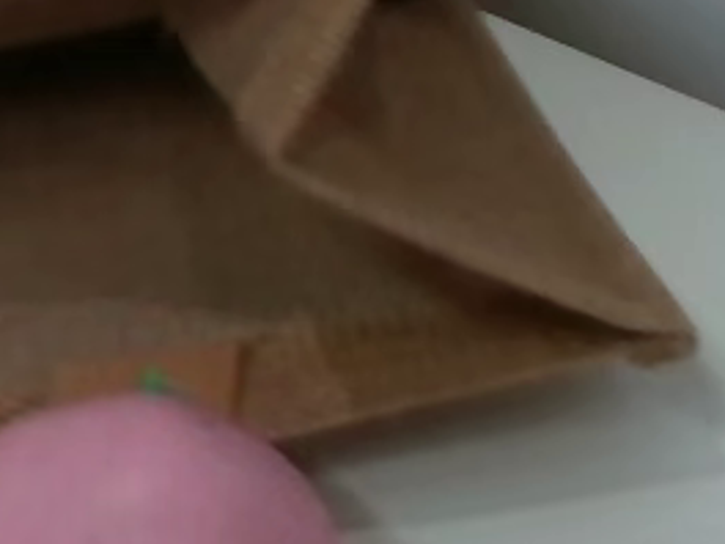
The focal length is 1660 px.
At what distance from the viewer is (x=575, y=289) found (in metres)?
0.352

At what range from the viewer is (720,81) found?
473mm

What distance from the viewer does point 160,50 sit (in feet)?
1.562

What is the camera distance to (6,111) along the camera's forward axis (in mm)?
459

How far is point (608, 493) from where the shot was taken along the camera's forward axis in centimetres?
33.8

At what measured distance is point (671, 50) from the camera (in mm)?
483

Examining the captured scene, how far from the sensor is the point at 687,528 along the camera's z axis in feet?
1.081

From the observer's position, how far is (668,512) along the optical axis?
333mm

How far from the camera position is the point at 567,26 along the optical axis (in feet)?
1.681
